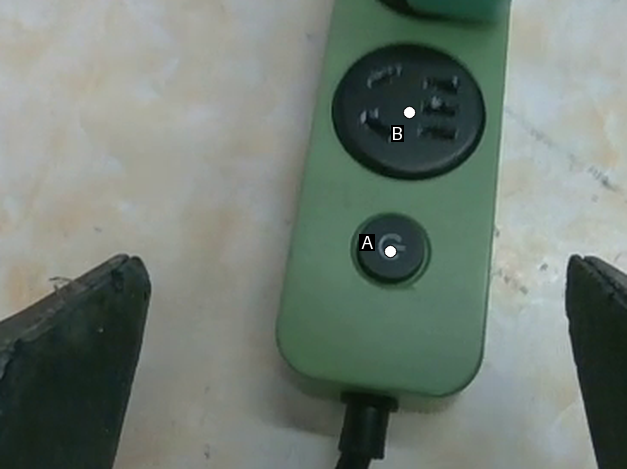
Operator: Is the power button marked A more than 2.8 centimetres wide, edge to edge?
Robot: No.
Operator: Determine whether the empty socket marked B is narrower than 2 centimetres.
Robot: No.
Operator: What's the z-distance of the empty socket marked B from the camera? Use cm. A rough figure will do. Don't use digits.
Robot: Eighteen centimetres.
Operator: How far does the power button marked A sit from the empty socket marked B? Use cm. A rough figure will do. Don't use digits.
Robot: Three centimetres.
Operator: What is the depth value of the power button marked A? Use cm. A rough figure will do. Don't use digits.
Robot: Sixteen centimetres.
